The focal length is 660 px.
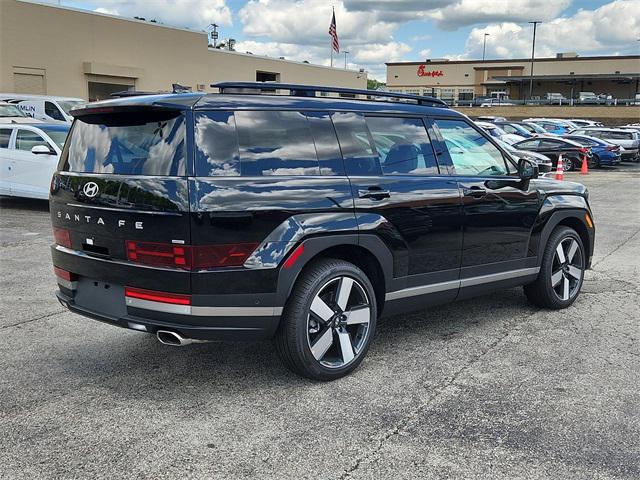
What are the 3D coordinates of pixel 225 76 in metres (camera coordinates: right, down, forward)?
(-6.07, -10.50, 42.66)

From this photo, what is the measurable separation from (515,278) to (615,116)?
56762 mm

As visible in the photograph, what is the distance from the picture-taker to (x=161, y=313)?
3.97 m

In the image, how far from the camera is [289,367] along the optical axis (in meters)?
4.38

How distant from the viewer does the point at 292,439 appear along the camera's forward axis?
3658mm

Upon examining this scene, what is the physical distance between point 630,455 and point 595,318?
2.67 metres

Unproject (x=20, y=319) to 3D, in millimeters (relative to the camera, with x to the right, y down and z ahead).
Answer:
(-2632, 699, 5840)

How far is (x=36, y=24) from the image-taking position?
3023cm

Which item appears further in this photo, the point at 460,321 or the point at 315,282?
the point at 460,321

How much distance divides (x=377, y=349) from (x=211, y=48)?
39.8 meters

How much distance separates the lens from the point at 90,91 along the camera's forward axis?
3375cm

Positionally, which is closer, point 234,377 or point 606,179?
point 234,377

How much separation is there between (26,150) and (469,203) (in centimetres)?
988

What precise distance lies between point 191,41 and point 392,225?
37488mm

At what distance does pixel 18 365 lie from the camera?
474 cm

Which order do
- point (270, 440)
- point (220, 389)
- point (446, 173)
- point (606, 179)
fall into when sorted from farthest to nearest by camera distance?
point (606, 179), point (446, 173), point (220, 389), point (270, 440)

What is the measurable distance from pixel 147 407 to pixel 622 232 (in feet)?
30.5

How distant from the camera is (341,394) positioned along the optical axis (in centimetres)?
427

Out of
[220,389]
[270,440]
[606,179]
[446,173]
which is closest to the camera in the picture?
[270,440]

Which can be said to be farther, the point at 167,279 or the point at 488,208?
the point at 488,208

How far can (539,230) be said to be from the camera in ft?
19.3

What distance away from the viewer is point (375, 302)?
4.66 m

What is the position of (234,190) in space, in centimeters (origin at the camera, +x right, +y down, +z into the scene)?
(-50, -29, 391)
